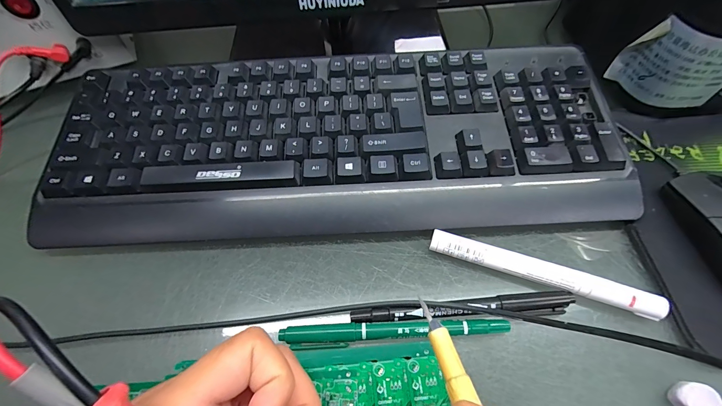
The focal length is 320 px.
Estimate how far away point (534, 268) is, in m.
0.205
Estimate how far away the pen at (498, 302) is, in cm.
20.4
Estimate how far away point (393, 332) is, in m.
0.193
